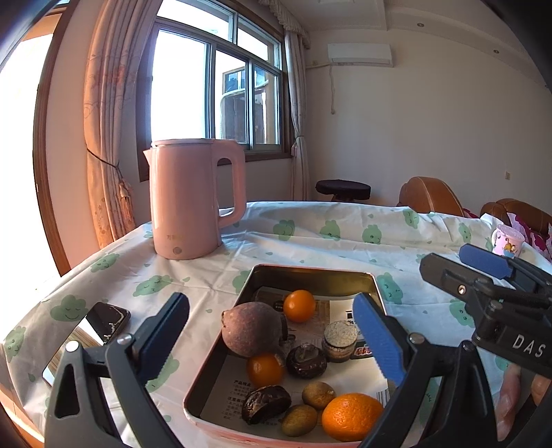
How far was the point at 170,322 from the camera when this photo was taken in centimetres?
8.4

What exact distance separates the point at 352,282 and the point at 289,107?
237.8 centimetres

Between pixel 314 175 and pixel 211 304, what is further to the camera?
pixel 314 175

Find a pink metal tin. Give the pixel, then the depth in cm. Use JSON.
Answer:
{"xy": [311, 276], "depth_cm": 25.6}

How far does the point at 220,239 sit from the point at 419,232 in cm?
44.0

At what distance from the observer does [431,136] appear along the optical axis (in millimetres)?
1696

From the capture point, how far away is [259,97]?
1.812 metres

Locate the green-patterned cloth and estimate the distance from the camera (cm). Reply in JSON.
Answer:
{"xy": [345, 238], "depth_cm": 42.0}

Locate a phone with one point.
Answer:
(90, 338)

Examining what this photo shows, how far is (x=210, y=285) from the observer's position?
291 mm

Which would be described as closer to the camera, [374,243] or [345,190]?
[374,243]

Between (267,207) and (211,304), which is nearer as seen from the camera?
(211,304)

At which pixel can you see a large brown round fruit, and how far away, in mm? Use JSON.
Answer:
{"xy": [252, 329], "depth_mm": 141}

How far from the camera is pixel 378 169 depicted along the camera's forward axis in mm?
2181

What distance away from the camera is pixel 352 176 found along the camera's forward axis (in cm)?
236.1

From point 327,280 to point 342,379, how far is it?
12.7 centimetres

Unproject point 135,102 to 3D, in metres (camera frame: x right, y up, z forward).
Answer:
(-0.663, 0.662, 0.727)

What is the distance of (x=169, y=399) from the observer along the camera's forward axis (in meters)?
0.127

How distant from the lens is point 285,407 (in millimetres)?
116

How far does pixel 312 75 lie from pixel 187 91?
182.5 cm

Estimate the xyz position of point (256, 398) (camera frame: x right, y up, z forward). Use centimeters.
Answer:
(-0.9, -10.8, 11.0)

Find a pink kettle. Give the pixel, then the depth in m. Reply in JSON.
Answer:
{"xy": [193, 200], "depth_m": 0.345}
